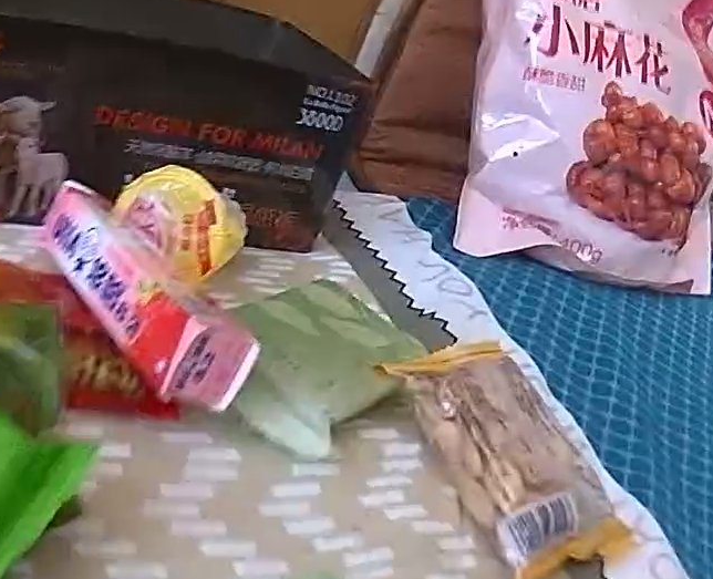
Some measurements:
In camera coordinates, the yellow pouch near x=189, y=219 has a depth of 30 centimetres.
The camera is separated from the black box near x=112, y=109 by 30 centimetres.
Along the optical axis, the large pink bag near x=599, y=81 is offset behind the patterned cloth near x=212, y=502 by 22 centimetres.
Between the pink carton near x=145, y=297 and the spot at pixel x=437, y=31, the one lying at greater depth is the spot at pixel x=437, y=31.
